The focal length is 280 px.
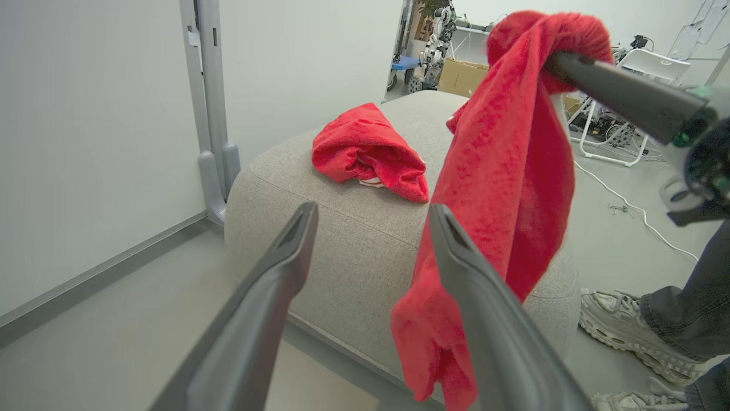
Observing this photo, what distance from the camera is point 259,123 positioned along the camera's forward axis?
2.506 feet

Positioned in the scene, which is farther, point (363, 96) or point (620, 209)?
point (620, 209)

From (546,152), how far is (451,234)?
0.118 m

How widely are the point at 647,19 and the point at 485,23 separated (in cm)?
149.3

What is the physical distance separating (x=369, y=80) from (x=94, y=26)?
3.151 ft

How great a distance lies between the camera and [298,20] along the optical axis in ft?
2.432

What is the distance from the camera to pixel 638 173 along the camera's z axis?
6.132ft

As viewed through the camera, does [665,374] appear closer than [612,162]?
Yes

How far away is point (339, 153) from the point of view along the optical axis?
1.247ft

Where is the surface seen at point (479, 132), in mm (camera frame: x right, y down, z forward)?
(59, -33, 144)

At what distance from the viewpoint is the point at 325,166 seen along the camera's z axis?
15.57 inches

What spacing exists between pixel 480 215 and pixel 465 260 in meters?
0.077

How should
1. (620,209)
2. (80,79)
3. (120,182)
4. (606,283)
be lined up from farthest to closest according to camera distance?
(620,209) → (606,283) → (120,182) → (80,79)

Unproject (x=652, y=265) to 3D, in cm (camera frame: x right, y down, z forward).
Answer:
(110.9, 27.3, 102.5)

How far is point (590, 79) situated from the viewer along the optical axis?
0.452ft

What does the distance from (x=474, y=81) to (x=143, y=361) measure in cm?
198.6

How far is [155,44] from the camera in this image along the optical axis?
0.474 m

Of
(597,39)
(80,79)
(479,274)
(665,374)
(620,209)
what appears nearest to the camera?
(479,274)

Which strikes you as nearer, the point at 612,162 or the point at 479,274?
the point at 479,274

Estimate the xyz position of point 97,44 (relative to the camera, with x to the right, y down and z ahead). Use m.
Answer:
(-0.412, -0.231, 0.401)

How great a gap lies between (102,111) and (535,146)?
612 mm

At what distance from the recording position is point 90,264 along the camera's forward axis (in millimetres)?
502

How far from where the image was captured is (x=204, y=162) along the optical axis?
64.2cm
